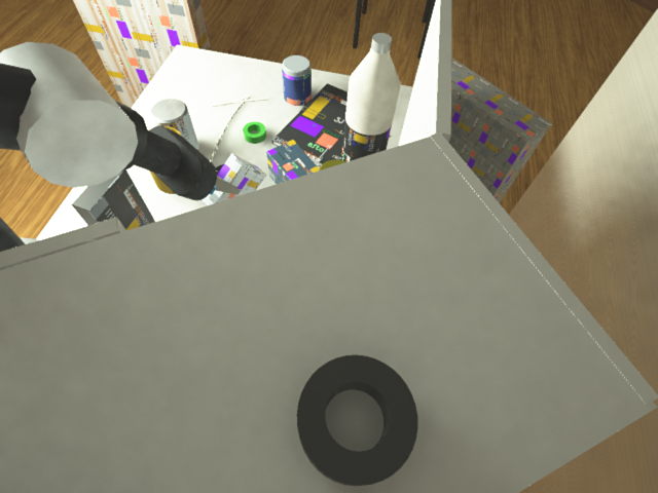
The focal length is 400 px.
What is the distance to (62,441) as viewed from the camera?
0.665 ft

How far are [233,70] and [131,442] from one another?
3.380 feet

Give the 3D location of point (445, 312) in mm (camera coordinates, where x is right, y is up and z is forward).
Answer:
(72, -41, 249)

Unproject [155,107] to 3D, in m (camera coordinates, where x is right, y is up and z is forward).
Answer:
(-0.348, 0.280, 0.808)

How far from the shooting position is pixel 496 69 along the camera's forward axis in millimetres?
2295

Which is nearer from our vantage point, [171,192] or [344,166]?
[344,166]

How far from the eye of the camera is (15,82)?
13.55 inches

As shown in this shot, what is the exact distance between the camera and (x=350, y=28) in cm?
244.6

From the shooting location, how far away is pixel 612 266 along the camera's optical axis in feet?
2.536

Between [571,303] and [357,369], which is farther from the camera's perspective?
[571,303]

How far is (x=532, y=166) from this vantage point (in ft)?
6.254

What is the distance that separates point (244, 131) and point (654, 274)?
0.827 meters

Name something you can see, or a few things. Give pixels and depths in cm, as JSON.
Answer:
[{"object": "bottle", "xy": [371, 102], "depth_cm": 66.9}]

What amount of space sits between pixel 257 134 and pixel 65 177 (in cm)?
56.0

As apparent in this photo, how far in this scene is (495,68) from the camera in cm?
229.9

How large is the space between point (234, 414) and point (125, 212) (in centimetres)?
56.5

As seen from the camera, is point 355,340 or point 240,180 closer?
point 355,340

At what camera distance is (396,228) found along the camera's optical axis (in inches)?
11.04
